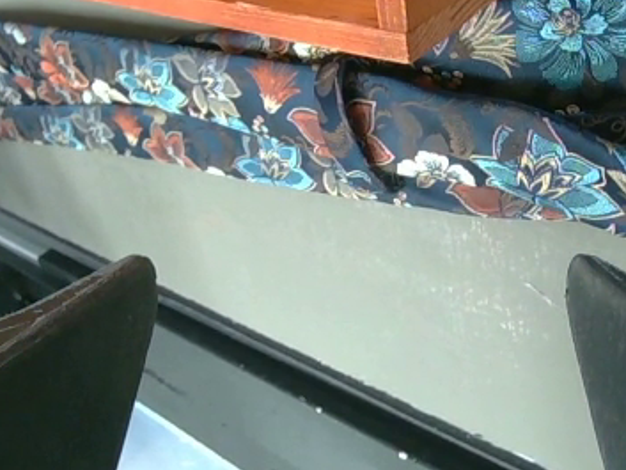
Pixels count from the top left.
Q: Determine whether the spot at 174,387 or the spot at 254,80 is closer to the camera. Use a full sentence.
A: When the spot at 174,387 and the spot at 254,80 are compared by distance to the camera, the closer is the spot at 254,80.
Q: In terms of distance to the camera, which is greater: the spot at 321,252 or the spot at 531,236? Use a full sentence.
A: Between the spot at 321,252 and the spot at 531,236, the object deeper in the scene is the spot at 321,252.
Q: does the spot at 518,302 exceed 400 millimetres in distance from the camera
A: no
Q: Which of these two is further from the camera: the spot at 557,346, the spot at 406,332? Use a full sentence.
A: As for the spot at 557,346 and the spot at 406,332, the farther away is the spot at 406,332.
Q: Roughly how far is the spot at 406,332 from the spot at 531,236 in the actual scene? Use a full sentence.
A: In the real scene, the spot at 406,332 and the spot at 531,236 are separated by 87 millimetres, point to point.
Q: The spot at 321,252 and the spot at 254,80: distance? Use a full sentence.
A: The spot at 321,252 and the spot at 254,80 are 88 millimetres apart.
